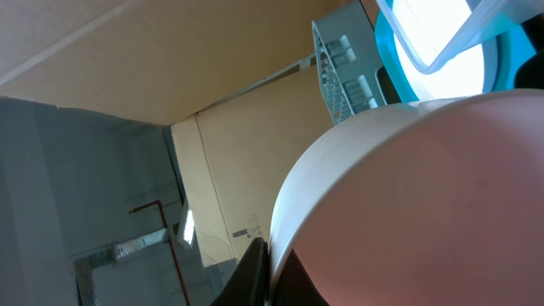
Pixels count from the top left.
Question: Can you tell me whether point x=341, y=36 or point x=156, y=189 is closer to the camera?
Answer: Point x=341, y=36

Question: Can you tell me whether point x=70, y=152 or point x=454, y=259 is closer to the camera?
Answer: Point x=454, y=259

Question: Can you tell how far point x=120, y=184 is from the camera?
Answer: 3.16 m

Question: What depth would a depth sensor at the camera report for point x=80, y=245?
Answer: 2.85 m

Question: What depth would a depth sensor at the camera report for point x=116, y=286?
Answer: 2.94 m

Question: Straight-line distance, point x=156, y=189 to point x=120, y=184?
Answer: 0.42 m

